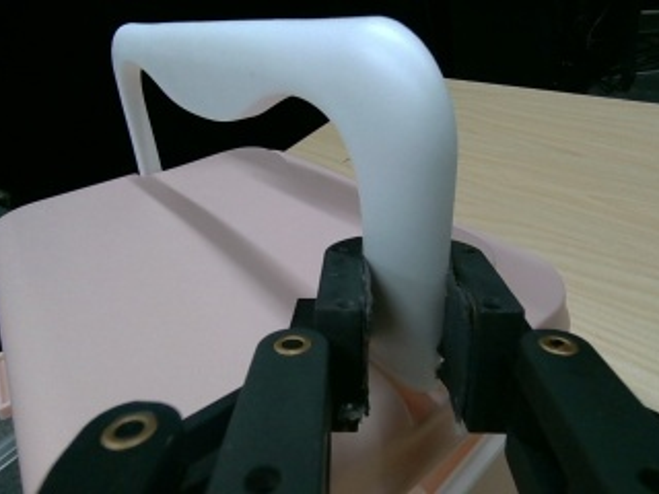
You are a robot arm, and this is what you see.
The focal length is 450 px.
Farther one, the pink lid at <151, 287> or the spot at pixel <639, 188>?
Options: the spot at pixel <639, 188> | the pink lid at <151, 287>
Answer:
the spot at pixel <639, 188>
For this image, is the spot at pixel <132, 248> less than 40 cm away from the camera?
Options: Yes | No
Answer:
Yes
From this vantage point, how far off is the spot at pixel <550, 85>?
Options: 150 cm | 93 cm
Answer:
150 cm
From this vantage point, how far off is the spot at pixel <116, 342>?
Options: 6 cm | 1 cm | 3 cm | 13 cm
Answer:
13 cm
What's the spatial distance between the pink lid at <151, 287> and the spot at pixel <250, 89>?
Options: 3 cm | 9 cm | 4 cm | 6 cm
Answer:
9 cm
